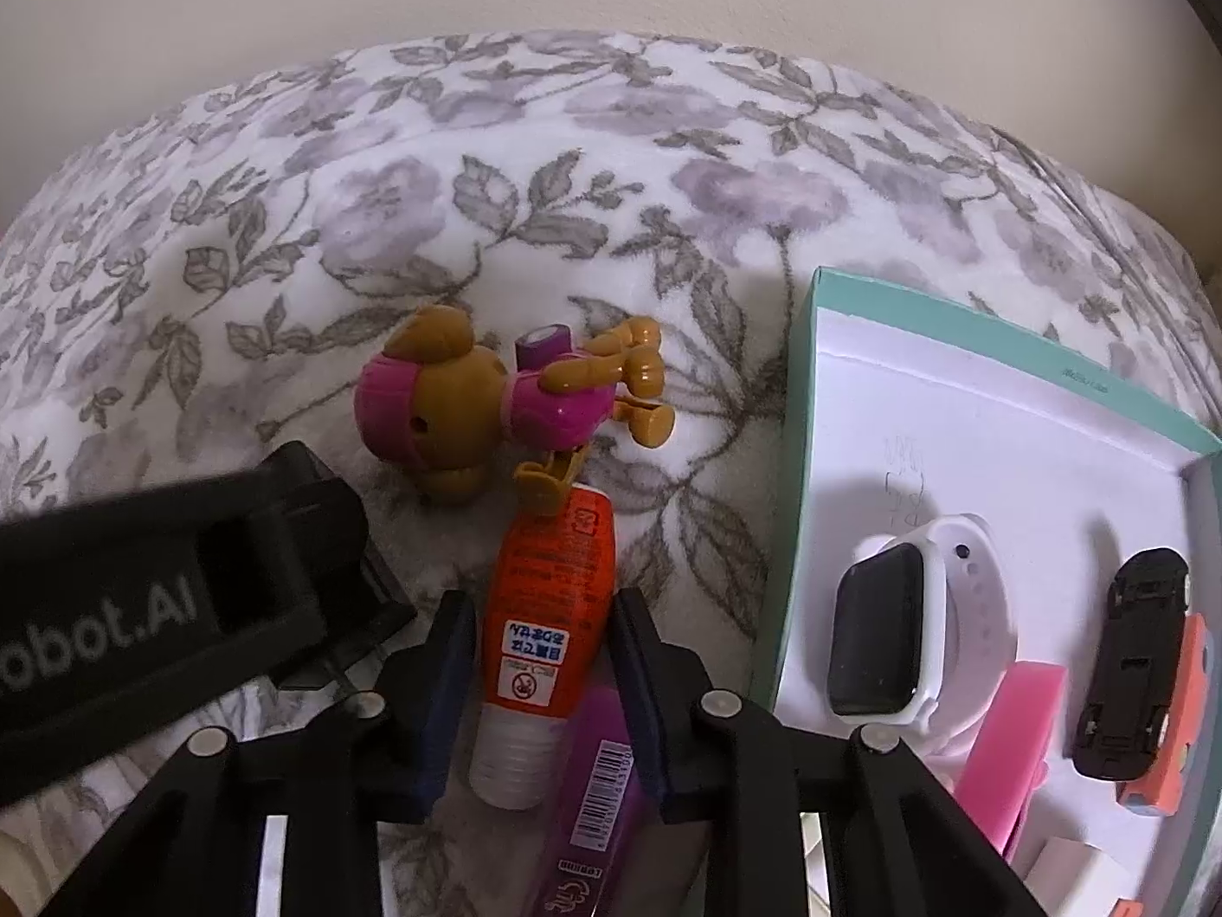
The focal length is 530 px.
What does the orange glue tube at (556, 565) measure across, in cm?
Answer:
2.5 cm
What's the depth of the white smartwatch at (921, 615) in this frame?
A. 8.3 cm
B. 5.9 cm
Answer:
A
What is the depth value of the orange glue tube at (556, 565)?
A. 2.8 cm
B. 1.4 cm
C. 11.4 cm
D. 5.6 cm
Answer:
C
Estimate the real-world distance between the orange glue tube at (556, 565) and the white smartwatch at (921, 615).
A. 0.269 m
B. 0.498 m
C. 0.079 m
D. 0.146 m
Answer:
C
